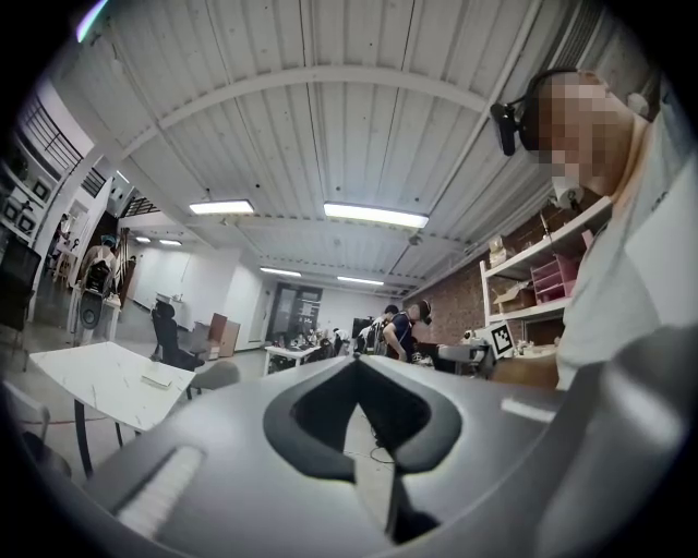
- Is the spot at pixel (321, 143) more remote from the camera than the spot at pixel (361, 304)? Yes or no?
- no
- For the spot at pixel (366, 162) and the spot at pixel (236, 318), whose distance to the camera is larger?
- the spot at pixel (236, 318)
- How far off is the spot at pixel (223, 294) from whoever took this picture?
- 3.48 meters
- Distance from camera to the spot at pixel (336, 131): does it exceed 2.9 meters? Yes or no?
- no
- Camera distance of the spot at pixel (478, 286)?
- 2.25 meters
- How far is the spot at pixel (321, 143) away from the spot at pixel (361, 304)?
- 4.40 meters
